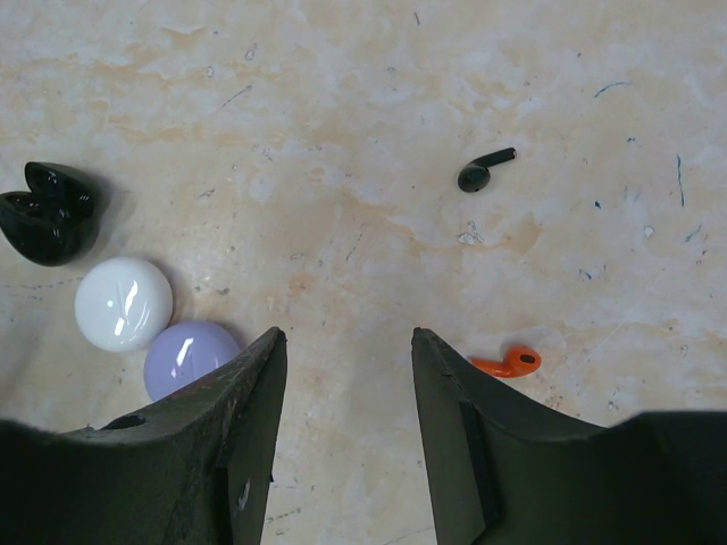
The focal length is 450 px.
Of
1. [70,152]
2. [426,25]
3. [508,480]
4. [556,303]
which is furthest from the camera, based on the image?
[70,152]

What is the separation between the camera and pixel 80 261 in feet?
0.804

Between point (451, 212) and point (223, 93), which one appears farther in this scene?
point (223, 93)

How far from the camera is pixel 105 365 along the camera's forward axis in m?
0.238

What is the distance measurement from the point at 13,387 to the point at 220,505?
0.241 meters

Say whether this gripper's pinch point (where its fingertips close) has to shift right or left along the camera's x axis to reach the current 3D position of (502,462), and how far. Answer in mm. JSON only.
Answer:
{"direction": "right", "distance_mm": 23}

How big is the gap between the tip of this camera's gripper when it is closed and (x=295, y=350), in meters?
0.083

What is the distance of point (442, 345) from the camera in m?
0.126

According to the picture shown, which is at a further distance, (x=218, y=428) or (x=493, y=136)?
(x=493, y=136)

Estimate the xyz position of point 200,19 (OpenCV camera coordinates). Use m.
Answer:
(-0.092, -0.144, 0.248)

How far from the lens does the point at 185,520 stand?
62mm

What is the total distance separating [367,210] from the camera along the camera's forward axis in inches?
8.89

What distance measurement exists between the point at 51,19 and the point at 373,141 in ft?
0.688

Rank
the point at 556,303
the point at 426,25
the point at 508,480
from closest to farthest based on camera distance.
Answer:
the point at 508,480
the point at 556,303
the point at 426,25

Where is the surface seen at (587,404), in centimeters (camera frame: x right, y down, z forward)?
(10.4, 5.9, 20.4)

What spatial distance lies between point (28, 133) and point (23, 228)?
0.241ft

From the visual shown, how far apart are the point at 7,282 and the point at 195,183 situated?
12.5cm

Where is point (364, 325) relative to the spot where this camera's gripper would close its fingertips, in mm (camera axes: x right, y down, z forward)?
(4, 4, 72)

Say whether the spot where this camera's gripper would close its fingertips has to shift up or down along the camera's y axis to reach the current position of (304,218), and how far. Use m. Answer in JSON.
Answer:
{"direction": "up", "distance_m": 0.050}

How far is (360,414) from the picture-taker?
0.714 ft

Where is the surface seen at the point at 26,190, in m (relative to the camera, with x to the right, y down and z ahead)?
(-0.194, -0.050, 0.254)

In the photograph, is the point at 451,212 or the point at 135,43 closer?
the point at 451,212

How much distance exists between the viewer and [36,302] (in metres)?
0.247

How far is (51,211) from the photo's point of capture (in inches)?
8.93

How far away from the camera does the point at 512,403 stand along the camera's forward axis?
0.084 metres

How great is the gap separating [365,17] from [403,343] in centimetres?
17.2

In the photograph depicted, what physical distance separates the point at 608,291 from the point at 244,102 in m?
0.208
